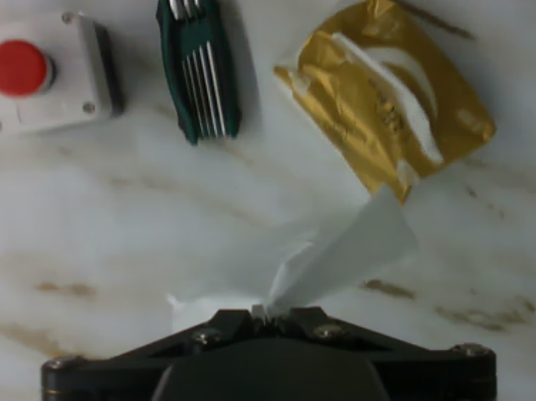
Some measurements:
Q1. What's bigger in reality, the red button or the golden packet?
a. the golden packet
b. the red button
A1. a

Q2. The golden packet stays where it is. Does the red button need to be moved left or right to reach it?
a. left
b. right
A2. b

